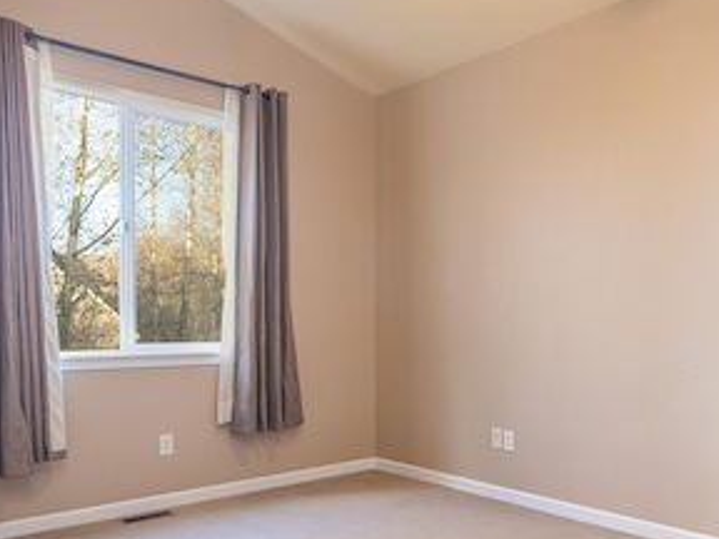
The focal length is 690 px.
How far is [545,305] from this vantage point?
3.92 m

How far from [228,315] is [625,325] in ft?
8.05

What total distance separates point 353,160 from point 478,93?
114 centimetres

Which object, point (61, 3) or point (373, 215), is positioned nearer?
point (61, 3)

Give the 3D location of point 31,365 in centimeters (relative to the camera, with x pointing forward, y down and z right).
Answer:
(372, 50, -161)

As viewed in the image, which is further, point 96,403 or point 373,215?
point 373,215

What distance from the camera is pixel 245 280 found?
4527 mm

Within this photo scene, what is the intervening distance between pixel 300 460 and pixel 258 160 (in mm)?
2015

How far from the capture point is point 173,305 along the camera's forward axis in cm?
446

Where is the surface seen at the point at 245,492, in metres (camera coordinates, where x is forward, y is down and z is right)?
(4.50, 1.45, -0.71)

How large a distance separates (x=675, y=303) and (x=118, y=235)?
123 inches

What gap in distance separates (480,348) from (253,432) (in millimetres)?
1557

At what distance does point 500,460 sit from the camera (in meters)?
4.12

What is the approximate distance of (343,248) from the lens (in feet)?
16.7

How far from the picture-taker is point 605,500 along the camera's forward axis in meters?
3.47

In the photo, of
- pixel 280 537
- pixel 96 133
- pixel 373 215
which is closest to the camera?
pixel 280 537

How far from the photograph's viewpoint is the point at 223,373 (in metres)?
4.49

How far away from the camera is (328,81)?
5113mm

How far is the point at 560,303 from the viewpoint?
383 cm

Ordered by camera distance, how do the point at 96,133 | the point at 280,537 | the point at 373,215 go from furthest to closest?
the point at 373,215, the point at 96,133, the point at 280,537

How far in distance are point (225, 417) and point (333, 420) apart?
83 cm

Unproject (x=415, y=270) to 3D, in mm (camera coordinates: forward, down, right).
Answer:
(4868, 21, 419)
